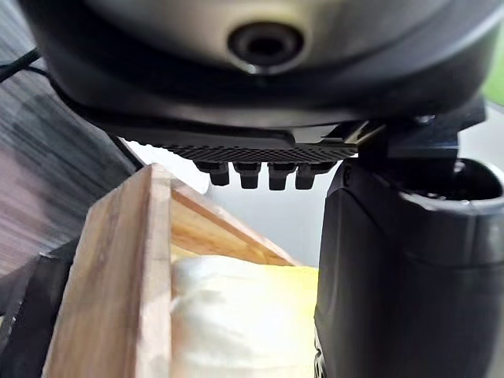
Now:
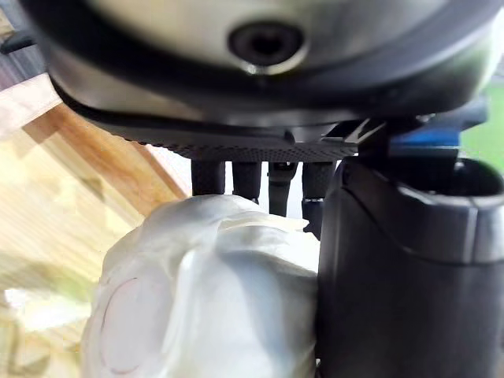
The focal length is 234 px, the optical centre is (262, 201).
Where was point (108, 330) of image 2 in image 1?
out of view
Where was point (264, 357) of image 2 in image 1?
out of view
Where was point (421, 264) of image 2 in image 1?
on the gripper
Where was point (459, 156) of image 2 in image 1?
on the gripper
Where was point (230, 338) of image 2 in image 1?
out of view
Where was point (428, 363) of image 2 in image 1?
on the gripper
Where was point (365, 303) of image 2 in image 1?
on the gripper
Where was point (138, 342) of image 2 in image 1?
out of view
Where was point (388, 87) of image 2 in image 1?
on the gripper
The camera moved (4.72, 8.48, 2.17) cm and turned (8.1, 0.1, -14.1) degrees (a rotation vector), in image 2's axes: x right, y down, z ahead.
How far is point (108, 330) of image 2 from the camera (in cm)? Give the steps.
In image 1: out of view, so can't triangulate
Estimated depth ~ 7.2 cm
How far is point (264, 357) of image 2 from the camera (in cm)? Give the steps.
In image 1: out of view, so can't triangulate
Estimated depth ~ 6.1 cm
